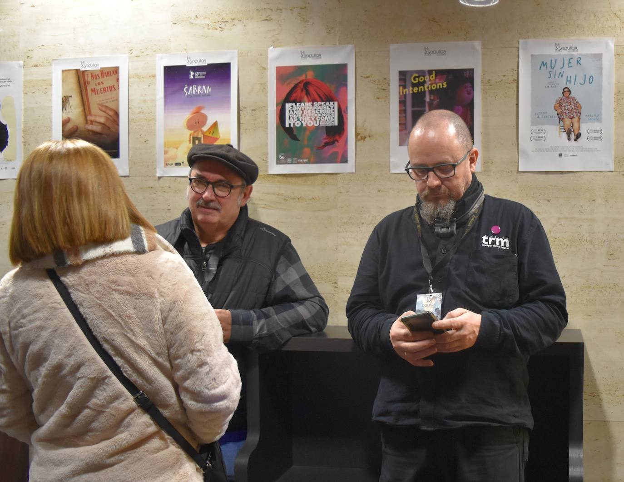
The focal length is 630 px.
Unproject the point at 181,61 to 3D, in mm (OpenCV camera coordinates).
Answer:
(-621, -856, 3002)

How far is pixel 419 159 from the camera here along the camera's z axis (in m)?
2.12

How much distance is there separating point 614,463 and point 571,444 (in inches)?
27.7

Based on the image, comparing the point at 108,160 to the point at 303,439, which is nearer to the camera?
the point at 108,160

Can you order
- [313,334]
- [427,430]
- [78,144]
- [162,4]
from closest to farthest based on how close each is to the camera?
[78,144] → [427,430] → [313,334] → [162,4]

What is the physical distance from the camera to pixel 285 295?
2.54m

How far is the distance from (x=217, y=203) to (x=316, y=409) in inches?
40.8

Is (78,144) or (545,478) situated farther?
(545,478)

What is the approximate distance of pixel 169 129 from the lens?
302 centimetres

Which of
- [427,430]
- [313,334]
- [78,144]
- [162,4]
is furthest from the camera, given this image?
[162,4]

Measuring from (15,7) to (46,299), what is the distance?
2.30 metres

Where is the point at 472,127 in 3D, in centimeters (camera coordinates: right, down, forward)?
(70, -49, 274)

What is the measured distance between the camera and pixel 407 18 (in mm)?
2807

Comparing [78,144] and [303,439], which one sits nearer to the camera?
[78,144]

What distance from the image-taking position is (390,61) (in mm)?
2814

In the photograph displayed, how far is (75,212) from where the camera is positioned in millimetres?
1484

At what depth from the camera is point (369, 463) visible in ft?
9.16

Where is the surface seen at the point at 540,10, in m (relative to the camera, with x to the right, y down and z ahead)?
(0.98, -0.99, 2.72)

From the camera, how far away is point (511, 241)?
204cm

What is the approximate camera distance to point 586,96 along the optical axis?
2684mm

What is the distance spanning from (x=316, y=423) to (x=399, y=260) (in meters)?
1.06

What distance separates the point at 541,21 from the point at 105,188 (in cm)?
208

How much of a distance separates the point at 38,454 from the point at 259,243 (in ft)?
4.10
